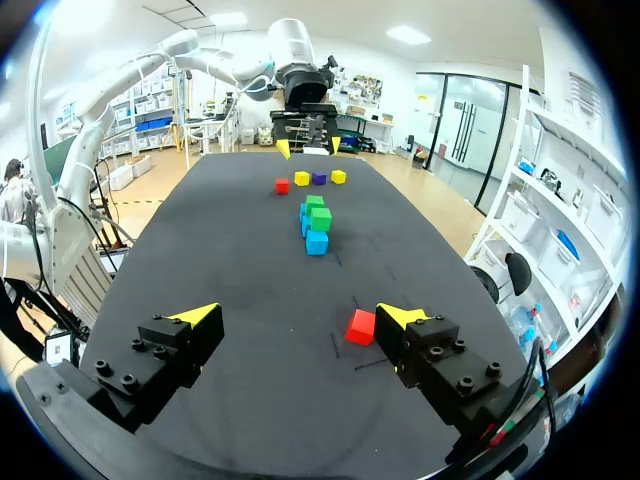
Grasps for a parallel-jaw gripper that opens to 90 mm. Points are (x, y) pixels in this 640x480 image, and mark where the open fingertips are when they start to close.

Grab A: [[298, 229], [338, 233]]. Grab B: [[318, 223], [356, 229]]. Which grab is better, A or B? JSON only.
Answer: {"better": "A", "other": "finger_hits_object"}

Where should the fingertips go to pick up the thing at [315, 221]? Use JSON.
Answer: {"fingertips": [[301, 230], [335, 233]]}

